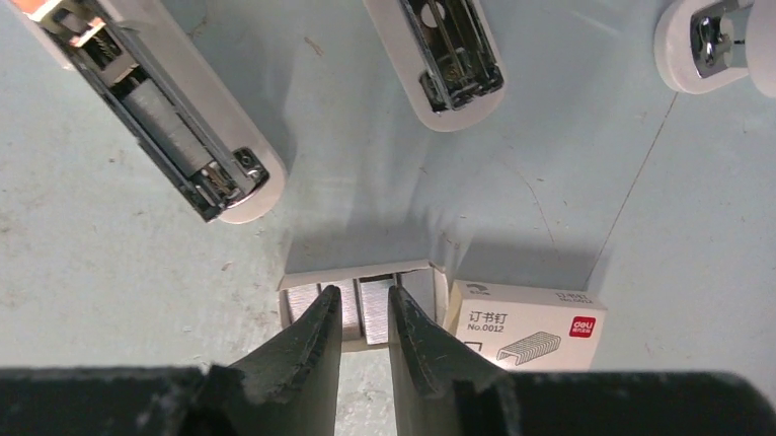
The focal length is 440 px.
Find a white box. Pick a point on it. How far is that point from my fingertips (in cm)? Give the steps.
Where the fingertips would meet: pixel (363, 296), depth ≈ 14.9 cm
White box: pixel (533, 329), depth ≈ 15.7 cm
Forward = object depth − fingertip depth = 15.7 − 14.9 = 0.8 cm
Right of the fingertips ≈ 6.1 cm
Down from the fingertips ≈ 1.3 cm
Total distance = √(forward² + right² + down²) = √(0.8² + 6.1² + 1.3²) = 6.3 cm
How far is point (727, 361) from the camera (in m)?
0.18
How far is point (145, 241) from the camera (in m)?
0.16
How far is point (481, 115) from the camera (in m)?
0.14
